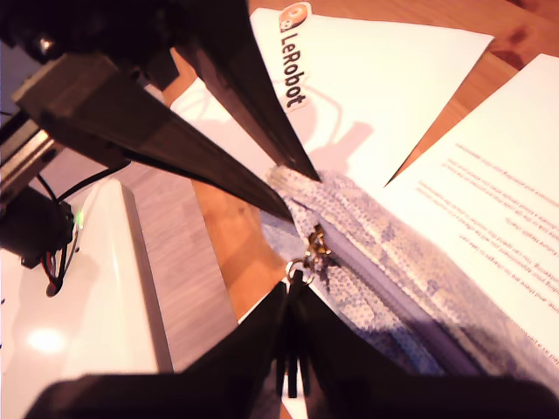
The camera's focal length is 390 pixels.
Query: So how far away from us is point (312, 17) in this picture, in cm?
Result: Its depth is about 44.9 cm.
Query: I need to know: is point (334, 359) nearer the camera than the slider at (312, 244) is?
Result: Yes
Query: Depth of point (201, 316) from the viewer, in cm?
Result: About 117.6 cm.
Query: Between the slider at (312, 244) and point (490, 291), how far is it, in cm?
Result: Around 14.6 cm, point to point.
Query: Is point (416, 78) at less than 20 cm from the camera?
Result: No
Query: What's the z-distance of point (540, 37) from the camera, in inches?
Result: Somewhere near 11.8 in.
